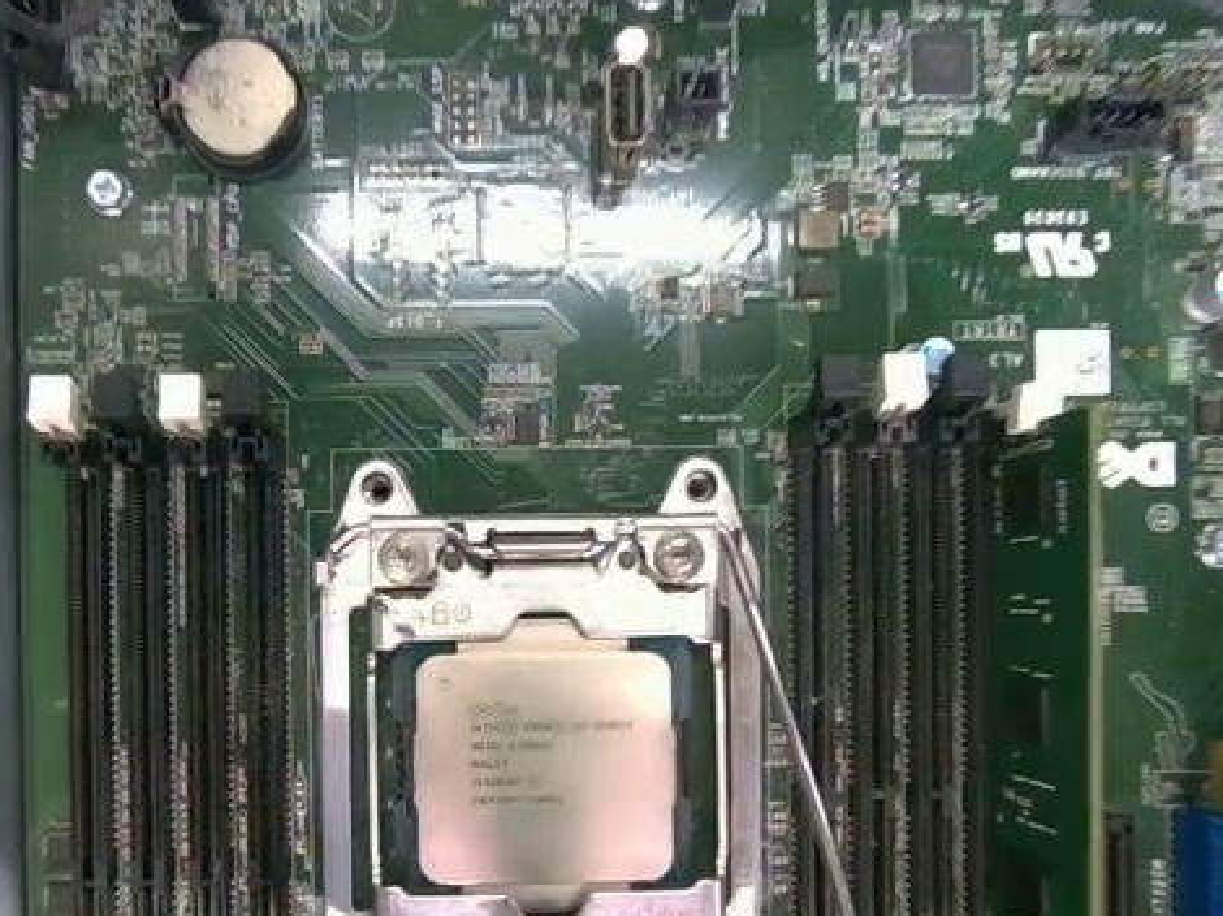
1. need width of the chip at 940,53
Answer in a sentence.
To grasp the chip at 940,53, the gripper must open about 0.012 m.
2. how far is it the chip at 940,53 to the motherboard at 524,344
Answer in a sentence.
The motherboard at 524,344 lies at a distance from the chip at 940,53 of about 0.091 m.
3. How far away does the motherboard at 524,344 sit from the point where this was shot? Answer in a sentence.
The distance from the camera to the motherboard at 524,344 comes out to 0.181 m.
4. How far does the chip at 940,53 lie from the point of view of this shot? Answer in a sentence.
The distance from the camera to the chip at 940,53 comes out to 0.181 m.
